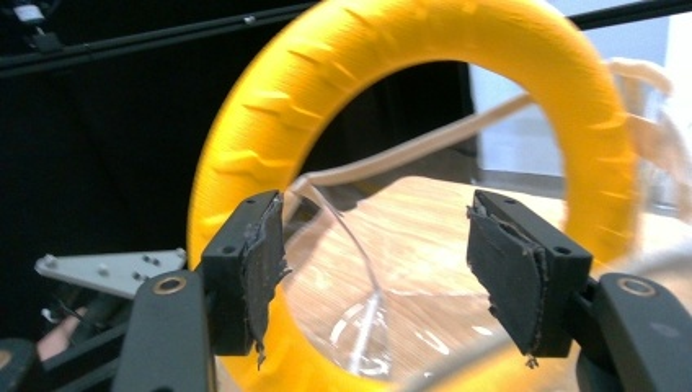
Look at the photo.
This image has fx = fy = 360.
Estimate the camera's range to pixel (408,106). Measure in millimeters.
roughly 1510 mm
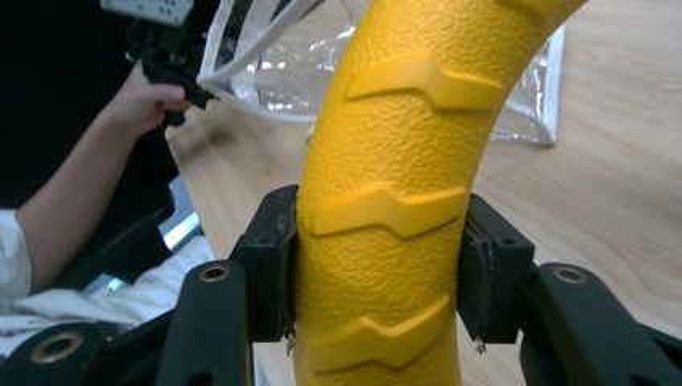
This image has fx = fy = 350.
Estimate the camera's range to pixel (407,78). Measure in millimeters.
roughly 62 mm
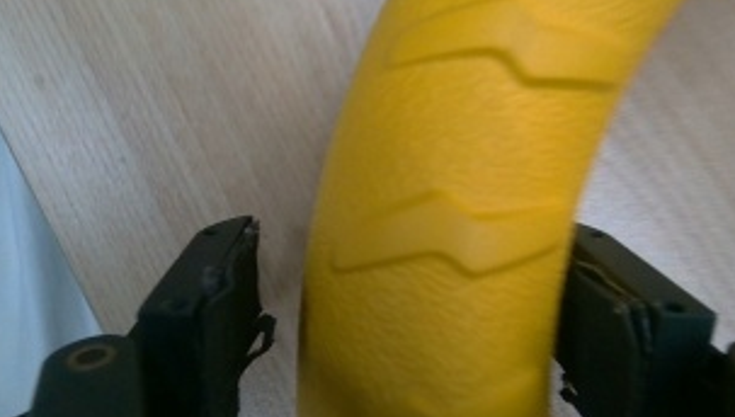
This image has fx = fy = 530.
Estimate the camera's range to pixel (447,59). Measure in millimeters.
roughly 71 mm
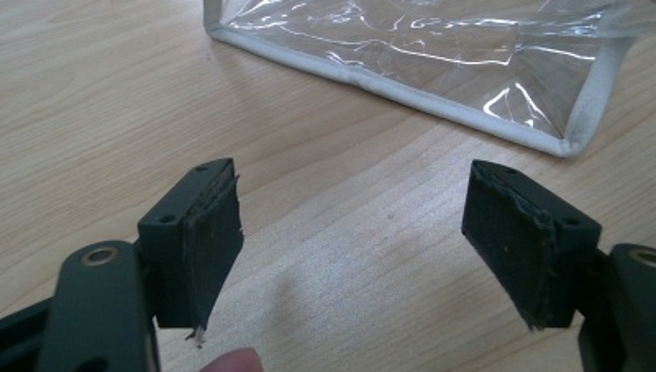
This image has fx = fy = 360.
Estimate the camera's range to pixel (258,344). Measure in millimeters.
roughly 131 mm
